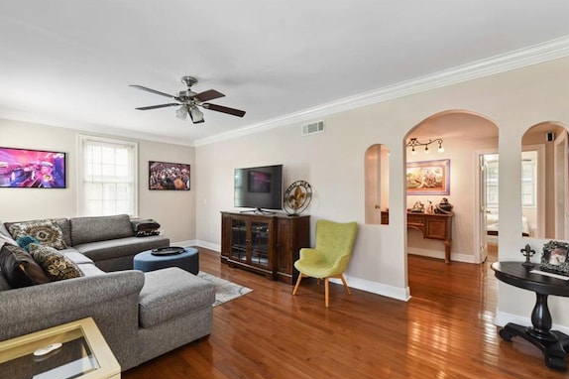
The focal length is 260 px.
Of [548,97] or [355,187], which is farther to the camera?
[355,187]

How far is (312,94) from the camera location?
3.48 m

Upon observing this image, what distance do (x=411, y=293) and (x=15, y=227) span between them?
5467 mm

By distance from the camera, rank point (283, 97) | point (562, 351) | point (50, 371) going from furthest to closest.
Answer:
point (283, 97) → point (562, 351) → point (50, 371)

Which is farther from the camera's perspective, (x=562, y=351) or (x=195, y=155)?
(x=195, y=155)

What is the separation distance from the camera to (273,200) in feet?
14.2

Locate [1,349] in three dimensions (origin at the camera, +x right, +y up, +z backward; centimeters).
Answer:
(-135, -77, -123)

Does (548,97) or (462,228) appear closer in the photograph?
(548,97)

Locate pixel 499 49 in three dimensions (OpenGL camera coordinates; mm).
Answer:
(1957, 1275, -2399)

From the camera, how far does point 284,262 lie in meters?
3.83

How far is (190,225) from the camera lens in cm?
640

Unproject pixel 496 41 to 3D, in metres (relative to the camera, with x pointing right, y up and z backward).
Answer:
(1.83, 1.28, -2.27)

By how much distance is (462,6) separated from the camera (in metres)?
1.86

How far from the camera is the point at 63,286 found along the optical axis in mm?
1533

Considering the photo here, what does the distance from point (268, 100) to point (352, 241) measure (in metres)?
2.24

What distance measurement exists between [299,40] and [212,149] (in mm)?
4191

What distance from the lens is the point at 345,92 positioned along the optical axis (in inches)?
134

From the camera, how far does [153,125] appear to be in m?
4.97

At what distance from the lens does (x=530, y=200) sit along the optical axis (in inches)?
249

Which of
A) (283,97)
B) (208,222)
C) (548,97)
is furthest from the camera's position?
(208,222)

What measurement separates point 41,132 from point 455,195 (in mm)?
7519

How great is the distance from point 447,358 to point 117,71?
13.5ft

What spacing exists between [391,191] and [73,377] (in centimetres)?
325
